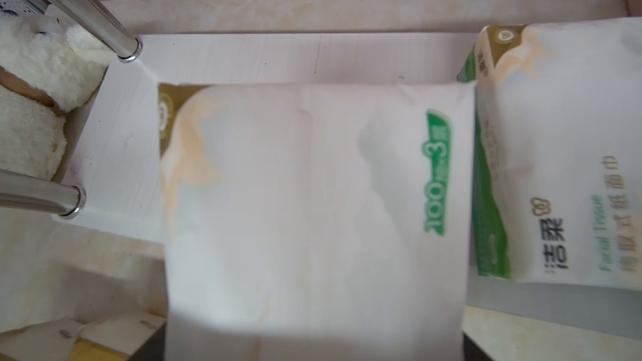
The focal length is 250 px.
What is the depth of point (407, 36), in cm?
22.0
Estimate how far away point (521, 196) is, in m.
0.12
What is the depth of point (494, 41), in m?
0.15
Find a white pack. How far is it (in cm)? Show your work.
Location: (565, 172)
Edge pixels: (557, 23), (557, 282)
Size in pixels = 282 - 23 = 259 px
Physical size ≈ 13.0 cm
Distance = focal length * physical size / size in pixels = 250 * 13.0 / 259 = 12.5 cm
